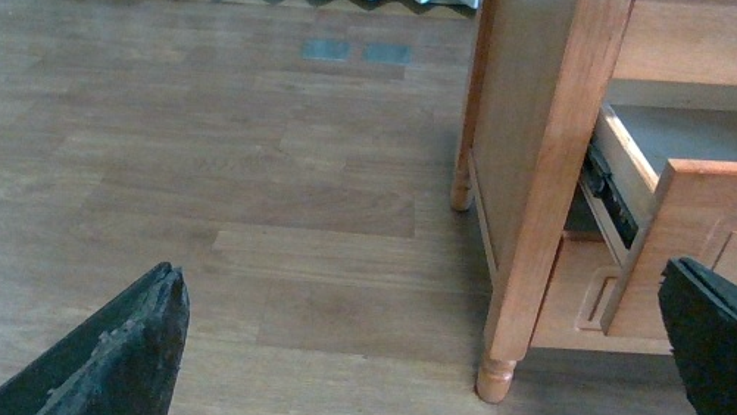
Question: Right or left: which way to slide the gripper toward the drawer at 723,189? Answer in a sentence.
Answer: With respect to the fingers, the drawer at 723,189 is located on the right.

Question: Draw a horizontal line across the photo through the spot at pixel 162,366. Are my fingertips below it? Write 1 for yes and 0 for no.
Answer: 0.

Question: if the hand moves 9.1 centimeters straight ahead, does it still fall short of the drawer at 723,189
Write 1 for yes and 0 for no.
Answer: 1

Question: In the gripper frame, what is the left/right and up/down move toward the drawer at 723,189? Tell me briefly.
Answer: Shift 19.6 centimeters to the right and 10.9 centimeters down.

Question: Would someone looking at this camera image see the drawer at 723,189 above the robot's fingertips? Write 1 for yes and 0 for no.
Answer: 1.

